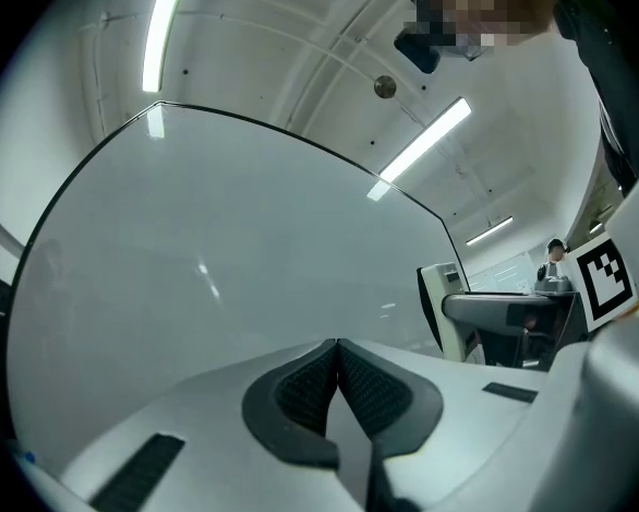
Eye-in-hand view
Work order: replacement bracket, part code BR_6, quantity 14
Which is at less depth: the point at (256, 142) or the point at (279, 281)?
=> point at (279, 281)
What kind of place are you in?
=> I'm indoors, in a white room with long ceiling lights.
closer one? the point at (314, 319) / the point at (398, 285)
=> point at (314, 319)
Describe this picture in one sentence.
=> A wide-angle view past a dark two-fingered gripper shows a large glossy white board, a white ceiling with long lights, part of a person at the upper right and a black-and-white square marker on the right.
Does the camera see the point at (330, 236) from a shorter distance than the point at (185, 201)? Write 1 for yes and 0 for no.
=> 0
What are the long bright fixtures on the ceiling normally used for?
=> They are used to light the room.
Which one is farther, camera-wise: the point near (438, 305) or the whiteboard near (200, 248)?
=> whiteboard
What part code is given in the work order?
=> BR_6
